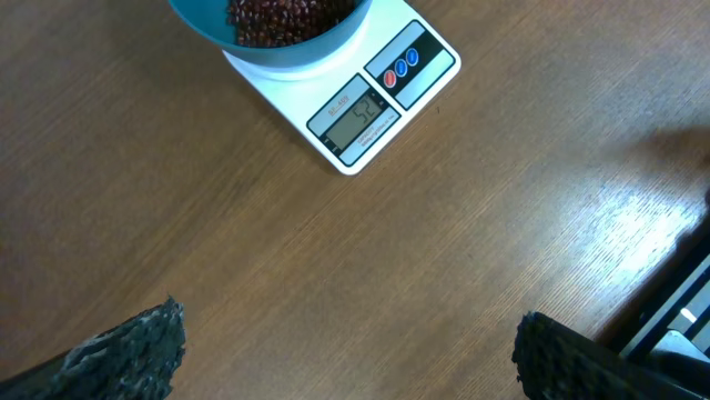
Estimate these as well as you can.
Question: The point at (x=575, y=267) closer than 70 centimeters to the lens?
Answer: yes

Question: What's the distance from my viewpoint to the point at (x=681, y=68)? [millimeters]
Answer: It's roughly 340 millimeters from the lens.

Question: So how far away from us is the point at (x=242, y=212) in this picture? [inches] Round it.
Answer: 13 inches from the camera.

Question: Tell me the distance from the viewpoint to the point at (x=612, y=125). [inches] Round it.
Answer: Somewhere near 13 inches.

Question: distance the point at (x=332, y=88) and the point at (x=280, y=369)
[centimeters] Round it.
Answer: My estimate is 25 centimeters.

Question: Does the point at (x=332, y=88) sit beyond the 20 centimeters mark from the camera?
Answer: yes

